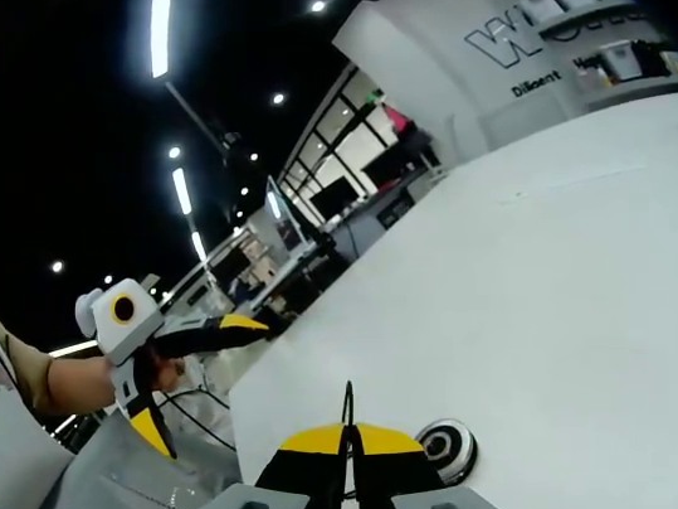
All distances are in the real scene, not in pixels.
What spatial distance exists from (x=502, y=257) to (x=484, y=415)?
20.4 cm

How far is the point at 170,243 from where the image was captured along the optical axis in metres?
3.680

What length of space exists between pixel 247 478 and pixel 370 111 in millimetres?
3652

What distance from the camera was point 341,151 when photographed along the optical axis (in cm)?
388.0

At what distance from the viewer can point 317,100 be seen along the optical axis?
3139 millimetres

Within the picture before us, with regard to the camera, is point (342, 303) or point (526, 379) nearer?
point (526, 379)

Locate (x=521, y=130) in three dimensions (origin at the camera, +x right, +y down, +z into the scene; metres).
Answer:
(0.718, -0.536, 0.806)

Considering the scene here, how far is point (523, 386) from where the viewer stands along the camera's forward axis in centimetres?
12.8

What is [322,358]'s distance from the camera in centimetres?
37.6

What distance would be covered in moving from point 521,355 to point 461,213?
0.415 meters

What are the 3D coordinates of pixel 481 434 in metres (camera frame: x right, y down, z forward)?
(0.090, 0.110, 0.121)

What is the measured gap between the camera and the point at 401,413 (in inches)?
7.25

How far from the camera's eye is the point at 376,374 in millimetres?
255

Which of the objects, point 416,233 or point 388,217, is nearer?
point 416,233

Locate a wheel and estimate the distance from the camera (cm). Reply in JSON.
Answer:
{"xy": [445, 447], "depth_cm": 11.2}

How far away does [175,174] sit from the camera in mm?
2280

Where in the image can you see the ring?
[350,406]

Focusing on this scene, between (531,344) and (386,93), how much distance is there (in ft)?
8.331

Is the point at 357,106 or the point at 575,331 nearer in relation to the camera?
the point at 575,331
